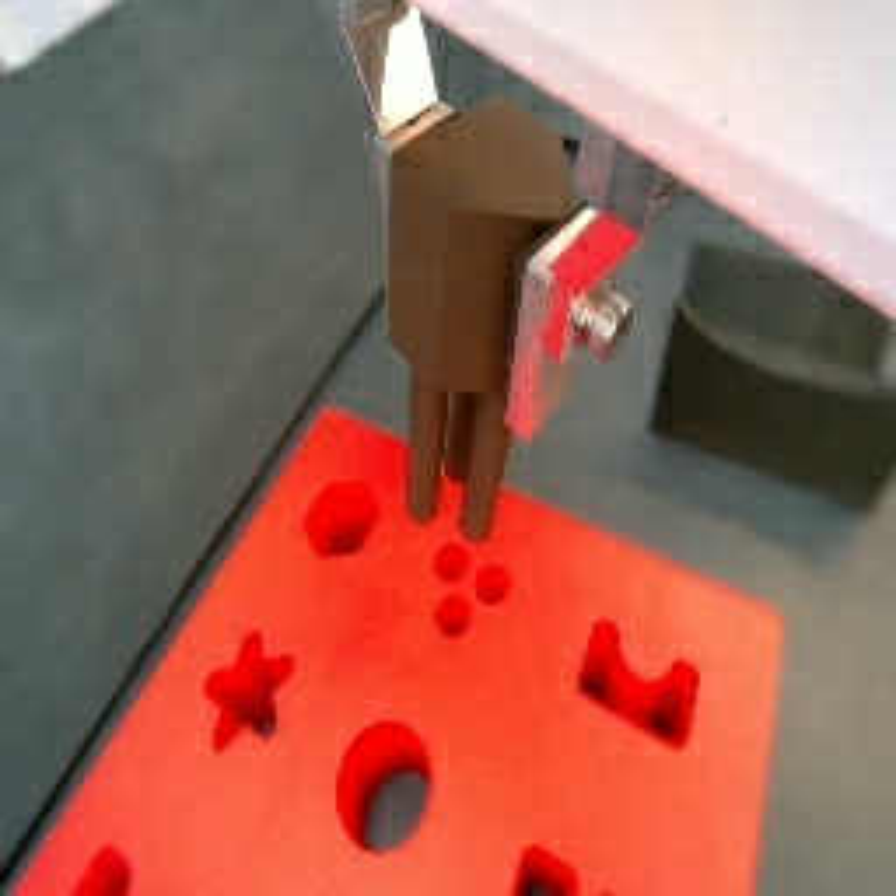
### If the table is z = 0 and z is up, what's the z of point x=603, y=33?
0.229 metres.

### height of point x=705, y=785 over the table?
0.050 metres.

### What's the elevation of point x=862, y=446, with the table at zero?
0.034 metres.

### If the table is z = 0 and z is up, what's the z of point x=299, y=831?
0.049 metres.

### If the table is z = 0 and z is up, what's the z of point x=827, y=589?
0.000 metres.

